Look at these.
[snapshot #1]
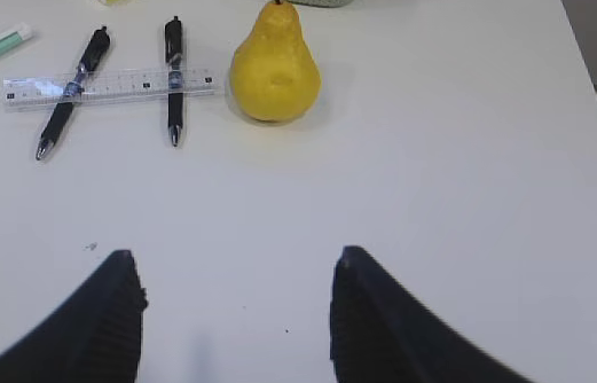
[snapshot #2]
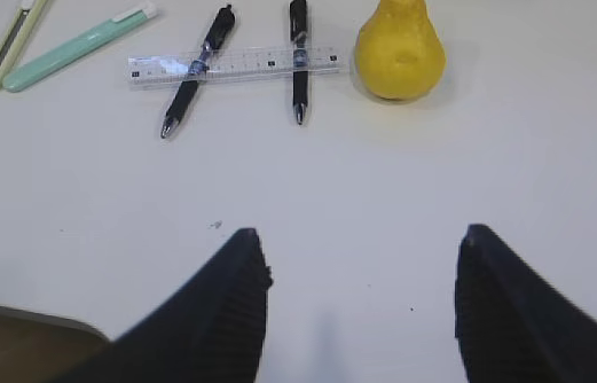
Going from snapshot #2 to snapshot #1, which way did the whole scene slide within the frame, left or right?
left
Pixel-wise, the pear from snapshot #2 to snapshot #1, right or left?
left
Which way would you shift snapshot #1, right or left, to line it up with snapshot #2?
right
